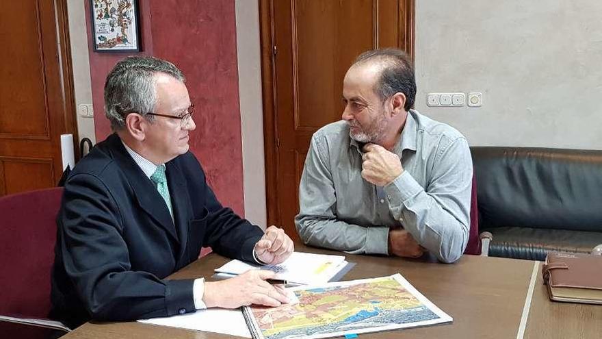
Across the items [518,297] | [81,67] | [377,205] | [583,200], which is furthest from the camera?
[81,67]

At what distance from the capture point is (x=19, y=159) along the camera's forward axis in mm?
4098

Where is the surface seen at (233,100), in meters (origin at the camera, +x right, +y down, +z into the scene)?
(-0.46, -0.47, 3.93)

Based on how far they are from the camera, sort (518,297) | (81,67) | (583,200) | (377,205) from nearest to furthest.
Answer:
(518,297) → (377,205) → (583,200) → (81,67)

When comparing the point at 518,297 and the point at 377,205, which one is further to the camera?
the point at 377,205

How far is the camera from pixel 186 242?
5.48ft

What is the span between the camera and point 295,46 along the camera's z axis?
3838 mm

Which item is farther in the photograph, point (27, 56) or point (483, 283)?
point (27, 56)

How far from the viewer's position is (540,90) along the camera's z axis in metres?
3.41

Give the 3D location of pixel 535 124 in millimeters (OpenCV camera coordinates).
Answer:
(1394, -264, 3449)

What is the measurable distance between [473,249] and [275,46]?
2340 mm

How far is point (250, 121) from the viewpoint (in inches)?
160

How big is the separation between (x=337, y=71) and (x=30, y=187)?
231 cm

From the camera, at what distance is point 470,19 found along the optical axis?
3.48 meters

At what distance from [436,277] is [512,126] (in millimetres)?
2285

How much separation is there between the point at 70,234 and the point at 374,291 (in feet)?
2.38

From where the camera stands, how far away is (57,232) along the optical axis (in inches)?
58.9

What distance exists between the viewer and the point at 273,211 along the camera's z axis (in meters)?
4.15

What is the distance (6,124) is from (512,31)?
11.2ft

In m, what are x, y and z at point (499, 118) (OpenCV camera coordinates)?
(1.20, -0.31, 3.51)

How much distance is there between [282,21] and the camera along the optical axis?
385 cm

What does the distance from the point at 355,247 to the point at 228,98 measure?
7.67 ft

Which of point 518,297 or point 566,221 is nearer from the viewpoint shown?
point 518,297
